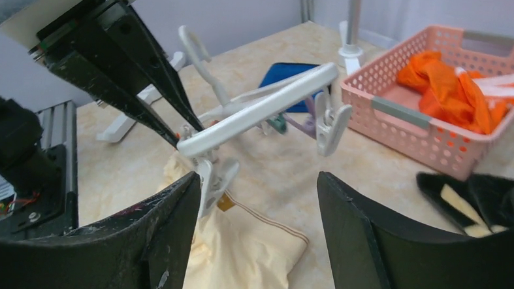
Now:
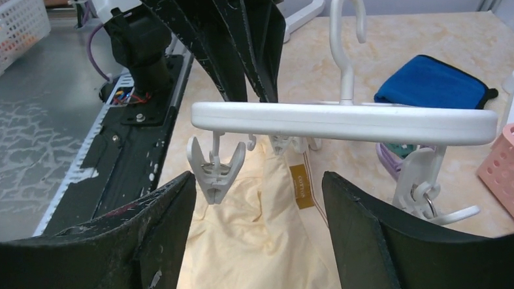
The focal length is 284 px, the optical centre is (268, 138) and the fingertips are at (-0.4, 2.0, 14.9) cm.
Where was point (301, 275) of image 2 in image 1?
[246, 261]
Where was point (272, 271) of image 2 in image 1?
[220, 273]
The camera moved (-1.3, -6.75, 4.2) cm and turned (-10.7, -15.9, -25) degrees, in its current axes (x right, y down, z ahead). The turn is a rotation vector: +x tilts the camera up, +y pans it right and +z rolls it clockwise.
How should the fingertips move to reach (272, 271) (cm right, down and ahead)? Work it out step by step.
In image 1: (220, 273)
Lens distortion: small
With the camera's turn undone = (220, 273) rotated by (10.7, 15.9, 25) degrees = (261, 198)
Parallax in y = 198 - 271 = -73 px
Pixels from centre = 198 - 138 = 60 px
Depth = (focal length · move down - pixels from centre · move ahead) / parallax = (284 · (-6.75) - 60 · 4.2) / (-73) = (-1917 - 252) / (-73) = -2169 / (-73) = 29.7 cm
Right of the camera = (x - centre x) · depth / focal length = (272 - 268) · 29.7 / 284 = 0.4 cm
Down from the camera = (y - centre y) · depth / focal length = (271 - 138) · 29.7 / 284 = 13.9 cm
From the fingertips = (right, down, depth) - fingertips = (0.4, 13.9, 29.7) - (-0.4, 2.0, 14.9) = (0.8, 11.9, 14.8) cm
Is that point where the fingertips would close? no
